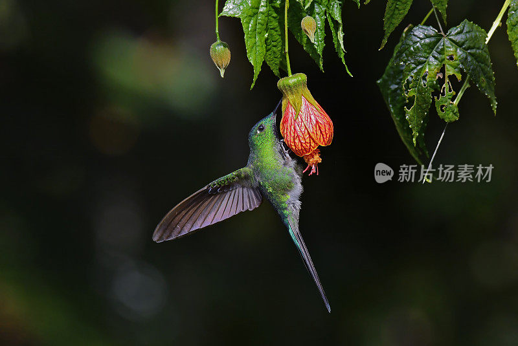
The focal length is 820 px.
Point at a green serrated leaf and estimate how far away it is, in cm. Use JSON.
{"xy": [398, 104], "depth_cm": 46.6}
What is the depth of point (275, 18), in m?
0.431
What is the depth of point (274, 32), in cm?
43.2
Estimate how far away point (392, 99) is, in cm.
46.7
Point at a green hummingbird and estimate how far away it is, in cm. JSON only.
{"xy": [248, 193], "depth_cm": 47.3}
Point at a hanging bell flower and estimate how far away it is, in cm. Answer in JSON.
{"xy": [303, 121], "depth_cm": 42.6}
